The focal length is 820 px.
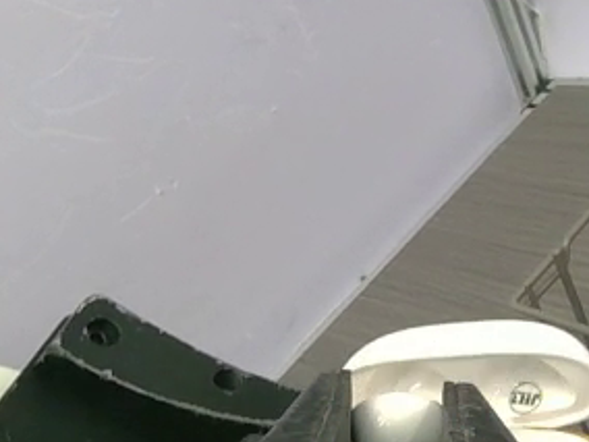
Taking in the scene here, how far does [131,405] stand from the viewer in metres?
0.190

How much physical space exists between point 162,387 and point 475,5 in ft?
2.530

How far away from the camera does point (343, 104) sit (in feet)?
2.618

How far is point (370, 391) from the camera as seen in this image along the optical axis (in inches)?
6.18

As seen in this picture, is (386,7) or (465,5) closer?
(386,7)

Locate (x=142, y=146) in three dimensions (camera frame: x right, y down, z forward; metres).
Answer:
(-0.120, -0.058, 0.690)

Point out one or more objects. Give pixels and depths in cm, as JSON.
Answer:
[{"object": "small white plastic earbud", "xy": [399, 430], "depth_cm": 14.1}]

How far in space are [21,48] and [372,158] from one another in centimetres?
34.3

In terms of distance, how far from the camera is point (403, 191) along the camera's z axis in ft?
2.816

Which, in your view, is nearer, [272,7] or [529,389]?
[529,389]

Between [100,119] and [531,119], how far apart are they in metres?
0.431

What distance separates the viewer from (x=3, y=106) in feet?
2.057

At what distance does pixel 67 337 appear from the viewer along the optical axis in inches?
7.59

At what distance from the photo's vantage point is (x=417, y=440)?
0.463 feet

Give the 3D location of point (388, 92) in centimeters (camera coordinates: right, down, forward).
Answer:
(9.7, -12.8, 82.8)

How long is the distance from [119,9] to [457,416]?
598mm

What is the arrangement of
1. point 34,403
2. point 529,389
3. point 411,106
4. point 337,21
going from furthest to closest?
point 411,106, point 337,21, point 34,403, point 529,389

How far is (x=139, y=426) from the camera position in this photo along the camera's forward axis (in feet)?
0.635
